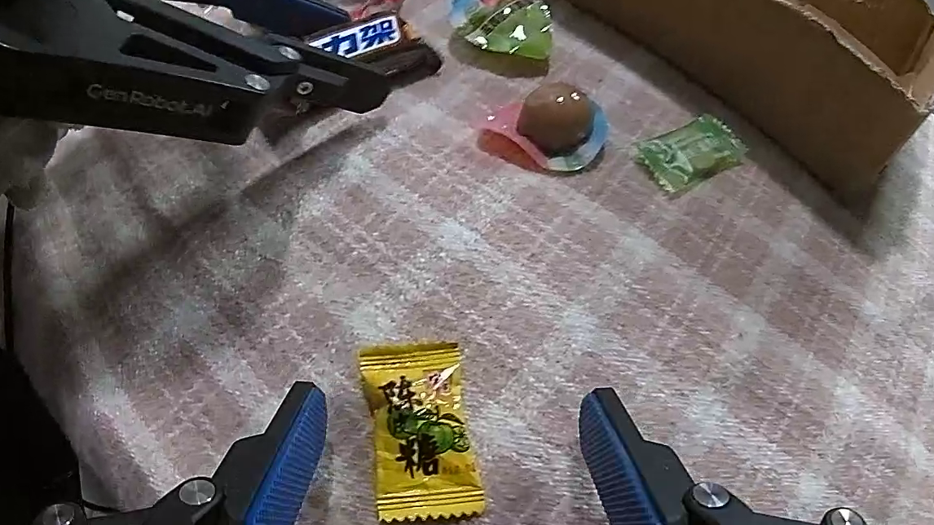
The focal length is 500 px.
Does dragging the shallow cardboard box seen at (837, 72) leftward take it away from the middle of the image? no
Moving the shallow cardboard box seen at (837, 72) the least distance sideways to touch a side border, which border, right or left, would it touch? right
